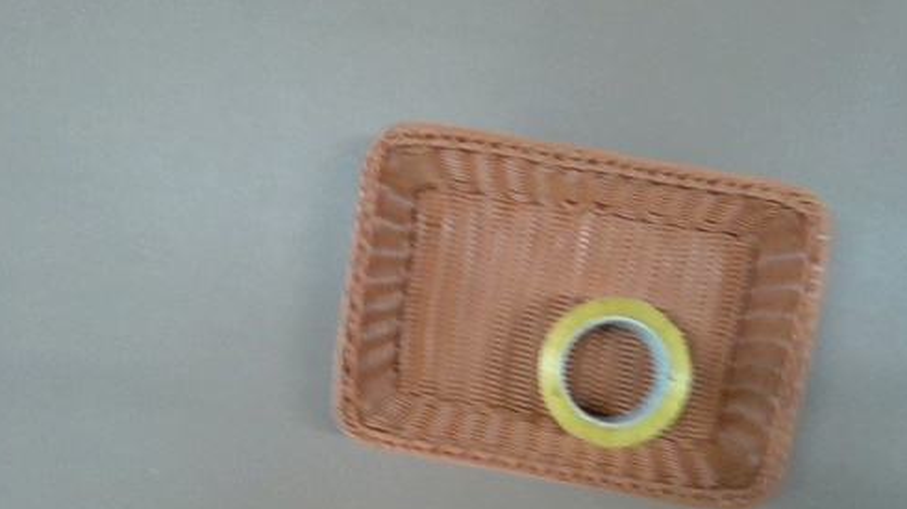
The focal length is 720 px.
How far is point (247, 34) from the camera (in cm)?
57.9
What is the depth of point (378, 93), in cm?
57.9
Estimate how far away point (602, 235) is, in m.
0.582
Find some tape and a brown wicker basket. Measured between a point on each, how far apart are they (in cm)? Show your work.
Tape: at (630, 428), depth: about 54.6 cm
Brown wicker basket: at (487, 234), depth: about 58.7 cm
Offset across the image: about 18.9 cm
Depth offset = 58.7 - 54.6 = 4.1 cm
Distance = sqrt(offset across the image^2 + depth offset^2) = sqrt(18.9^2 + 4.1^2) = 19.3 cm
